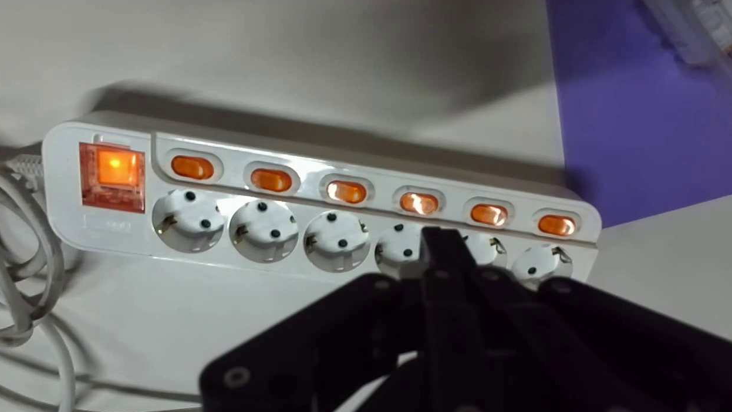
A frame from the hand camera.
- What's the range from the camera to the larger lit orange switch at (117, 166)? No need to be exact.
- 228 millimetres
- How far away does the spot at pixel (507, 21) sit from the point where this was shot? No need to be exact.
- 247 millimetres
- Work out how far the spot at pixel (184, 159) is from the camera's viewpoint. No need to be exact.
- 229 millimetres
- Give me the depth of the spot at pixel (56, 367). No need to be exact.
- 315 millimetres
